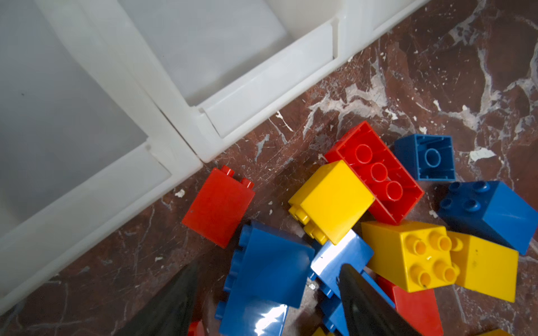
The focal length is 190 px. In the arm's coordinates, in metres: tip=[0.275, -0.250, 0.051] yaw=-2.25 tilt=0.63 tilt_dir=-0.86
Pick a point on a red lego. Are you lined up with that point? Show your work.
Red lego: at (361, 148)
Spot straight below the gripper: (263, 266)
Offset right in the image ≈ 0.072 m
Offset up in the image ≈ 0.068 m
Image right, in the arm's axes = (cos(yaw), sin(yaw)) = (cos(-2.25), sin(-2.25)) = (-0.628, -0.778)
Image up, in the arm's axes = (-sin(yaw), cos(yaw)) = (0.778, -0.628)
Move = offset right · image right + offset up · image up = 0.072 · (-0.628, -0.778) + 0.068 · (0.778, -0.628) = (0.008, -0.099) m
Goal = tip + move = (0.275, -0.250) + (0.008, -0.099) = (0.283, -0.349) m
Distance to move = √(0.008² + (-0.099)²) = 0.099 m
Lined up (within 0.02 m)? 0.099 ≥ 0.02, so no
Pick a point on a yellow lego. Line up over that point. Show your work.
Yellow lego: at (331, 201)
Spot straight below the gripper: (263, 266)
Offset right in the image ≈ 0.041 m
Offset up in the image ≈ 0.033 m
Image right, in the arm's axes = (cos(yaw), sin(yaw)) = (cos(-2.25), sin(-2.25)) = (-0.628, -0.778)
Image up, in the arm's axes = (-sin(yaw), cos(yaw)) = (0.778, -0.628)
Move = offset right · image right + offset up · image up = 0.041 · (-0.628, -0.778) + 0.033 · (0.778, -0.628) = (0.000, -0.053) m
Goal = tip + move = (0.275, -0.250) + (0.000, -0.053) = (0.275, -0.303) m
Distance to move = √(0.000² + (-0.053)²) = 0.053 m
Already lined up (within 0.02 m)? 0.053 ≥ 0.02, so no
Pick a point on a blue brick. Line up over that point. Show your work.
Blue brick: at (424, 153)
Spot straight below the gripper: (263, 266)
Offset right in the image ≈ 0.123 m
Offset up in the image ≈ 0.066 m
Image right, in the arm's axes = (cos(yaw), sin(yaw)) = (cos(-2.25), sin(-2.25)) = (-0.628, -0.778)
Image up, in the arm's axes = (-sin(yaw), cos(yaw)) = (0.778, -0.628)
Move = offset right · image right + offset up · image up = 0.123 · (-0.628, -0.778) + 0.066 · (0.778, -0.628) = (-0.026, -0.137) m
Goal = tip + move = (0.275, -0.250) + (-0.026, -0.137) = (0.249, -0.387) m
Distance to move = √((-0.026)² + (-0.137)²) = 0.139 m
Already lined up (within 0.02 m)? 0.139 ≥ 0.02, so no
